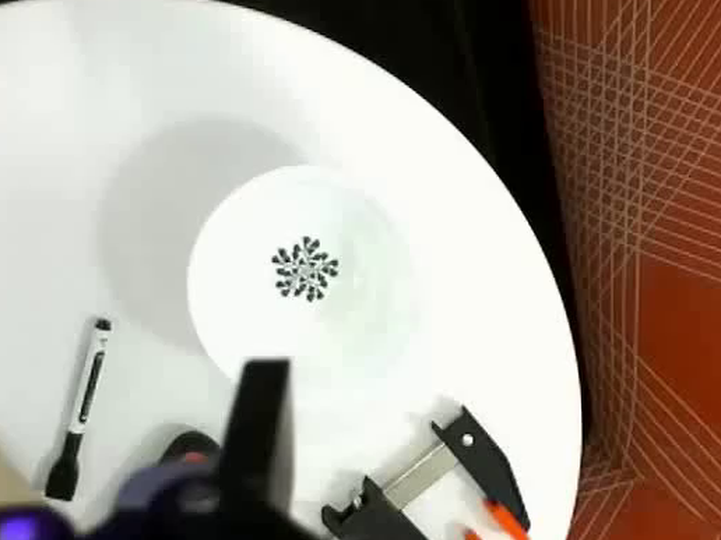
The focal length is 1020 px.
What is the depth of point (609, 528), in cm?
105.1
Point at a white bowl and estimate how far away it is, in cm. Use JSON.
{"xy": [299, 282], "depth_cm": 68.0}
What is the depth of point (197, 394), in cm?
68.1
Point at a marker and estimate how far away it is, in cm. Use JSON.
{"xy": [63, 477], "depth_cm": 66.9}
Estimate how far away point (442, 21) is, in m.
1.347
